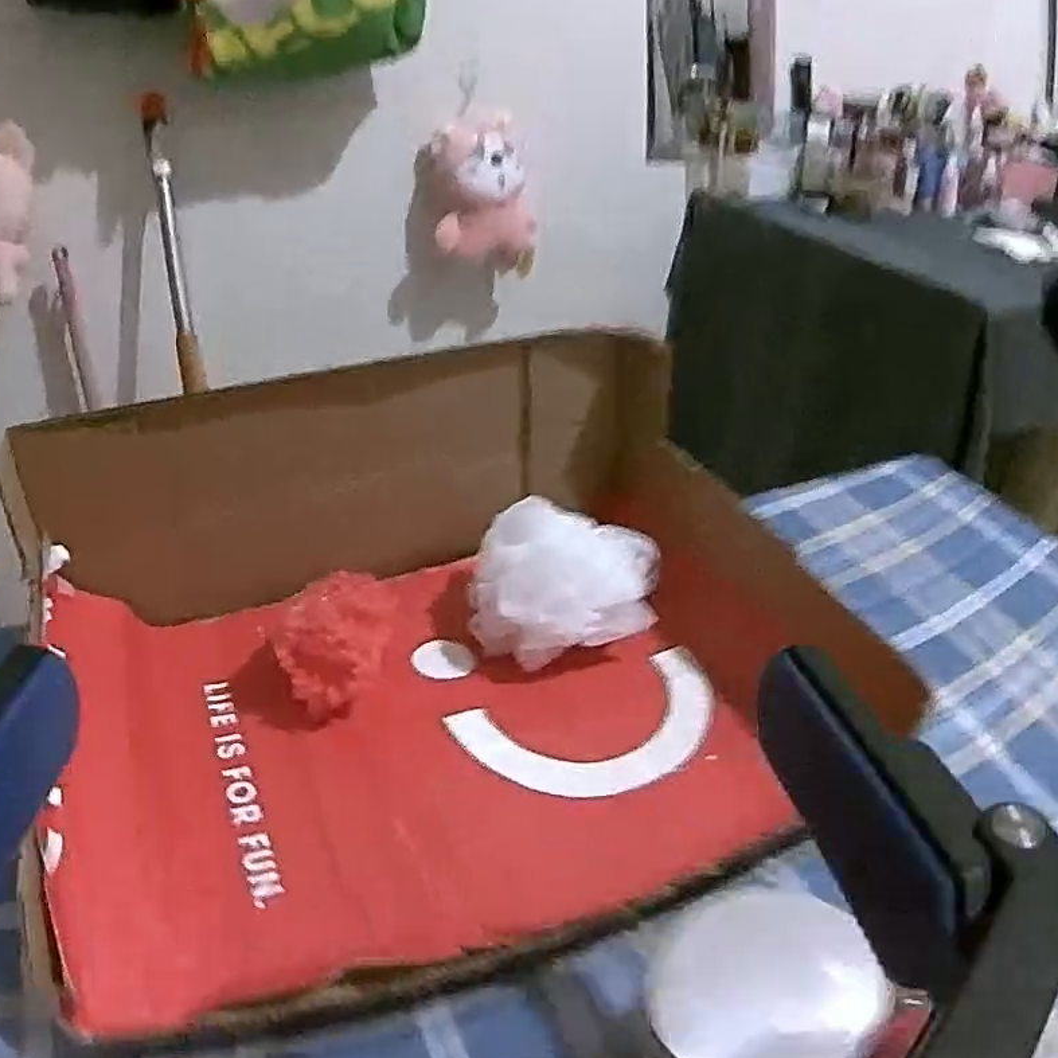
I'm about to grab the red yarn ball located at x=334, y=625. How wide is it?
63 mm
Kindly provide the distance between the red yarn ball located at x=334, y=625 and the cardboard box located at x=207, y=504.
106 mm
